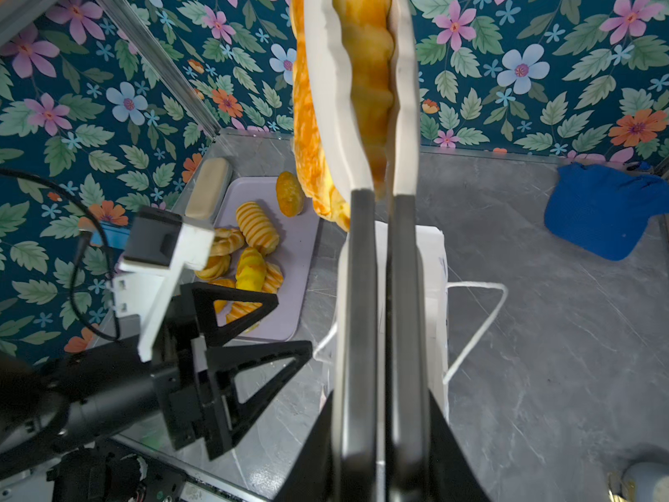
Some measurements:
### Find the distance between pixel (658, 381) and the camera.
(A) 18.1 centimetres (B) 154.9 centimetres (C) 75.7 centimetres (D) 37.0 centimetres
D

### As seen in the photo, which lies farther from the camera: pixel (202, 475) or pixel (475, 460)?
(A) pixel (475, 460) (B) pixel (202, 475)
B

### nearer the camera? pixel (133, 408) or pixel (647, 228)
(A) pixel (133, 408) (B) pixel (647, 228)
A

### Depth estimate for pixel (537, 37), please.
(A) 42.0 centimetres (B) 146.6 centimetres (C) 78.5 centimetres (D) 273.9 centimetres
A

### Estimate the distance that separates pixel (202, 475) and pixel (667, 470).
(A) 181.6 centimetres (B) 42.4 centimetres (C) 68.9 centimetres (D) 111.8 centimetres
C

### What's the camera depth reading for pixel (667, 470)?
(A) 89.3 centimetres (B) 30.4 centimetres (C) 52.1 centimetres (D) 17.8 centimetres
B

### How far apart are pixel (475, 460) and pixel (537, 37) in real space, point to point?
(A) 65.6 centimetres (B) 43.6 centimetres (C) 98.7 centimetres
A

